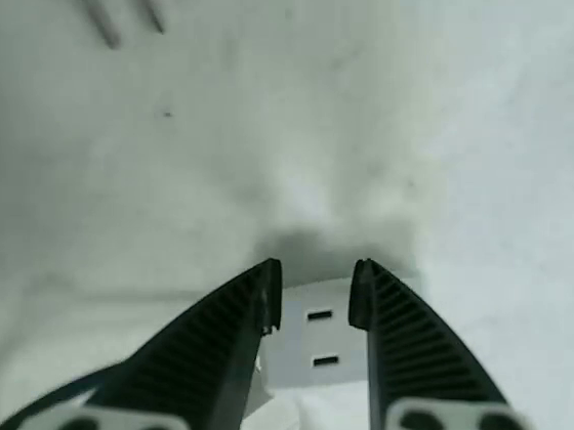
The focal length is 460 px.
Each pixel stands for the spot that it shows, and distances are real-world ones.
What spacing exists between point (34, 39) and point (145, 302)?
0.265 ft

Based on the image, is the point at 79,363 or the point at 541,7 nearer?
the point at 541,7

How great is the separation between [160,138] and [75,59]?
0.094 ft

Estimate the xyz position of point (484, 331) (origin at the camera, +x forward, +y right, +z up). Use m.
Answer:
(0.152, 0.066, -0.039)

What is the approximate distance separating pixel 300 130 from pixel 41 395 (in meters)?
0.129

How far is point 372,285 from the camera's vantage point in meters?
0.119

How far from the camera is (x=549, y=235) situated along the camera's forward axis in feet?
0.458

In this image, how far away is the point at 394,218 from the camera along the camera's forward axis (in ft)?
0.455

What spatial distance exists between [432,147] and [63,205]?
10.9 cm

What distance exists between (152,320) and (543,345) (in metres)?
0.132

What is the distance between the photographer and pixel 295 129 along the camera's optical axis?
13.0 centimetres

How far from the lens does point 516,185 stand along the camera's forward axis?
13.4cm

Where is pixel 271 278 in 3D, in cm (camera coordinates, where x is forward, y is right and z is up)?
(12.5, -0.4, -1.7)

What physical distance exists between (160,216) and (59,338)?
0.057 m

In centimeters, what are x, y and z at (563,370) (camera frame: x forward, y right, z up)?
(15.7, 9.6, -5.4)

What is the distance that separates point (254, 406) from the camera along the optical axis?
0.537 feet

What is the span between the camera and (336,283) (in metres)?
0.147

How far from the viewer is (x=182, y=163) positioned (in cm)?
13.4

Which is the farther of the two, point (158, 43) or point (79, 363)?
point (79, 363)

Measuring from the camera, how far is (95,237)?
0.143 meters

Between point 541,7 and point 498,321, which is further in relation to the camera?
point 498,321
